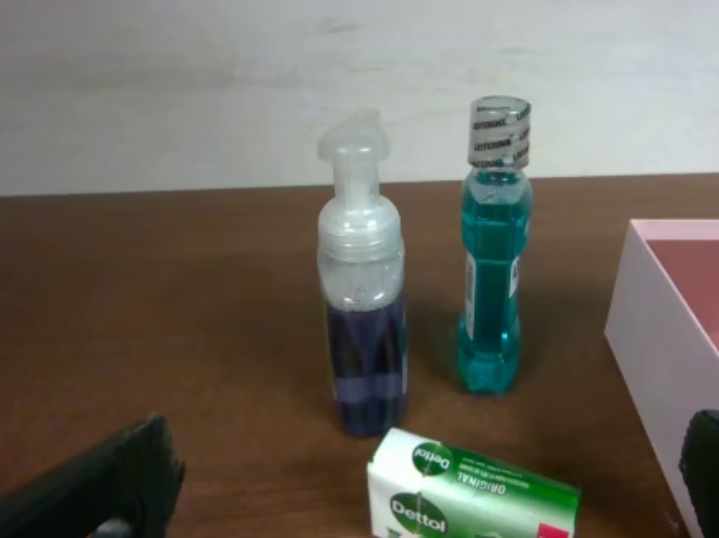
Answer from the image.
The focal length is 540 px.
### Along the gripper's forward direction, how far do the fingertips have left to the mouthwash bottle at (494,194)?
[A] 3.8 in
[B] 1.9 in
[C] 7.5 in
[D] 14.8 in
C

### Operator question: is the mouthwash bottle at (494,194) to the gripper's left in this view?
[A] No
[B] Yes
A

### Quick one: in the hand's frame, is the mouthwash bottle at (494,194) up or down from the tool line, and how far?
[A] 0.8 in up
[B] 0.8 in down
B

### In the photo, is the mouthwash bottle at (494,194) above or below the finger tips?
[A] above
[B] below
A

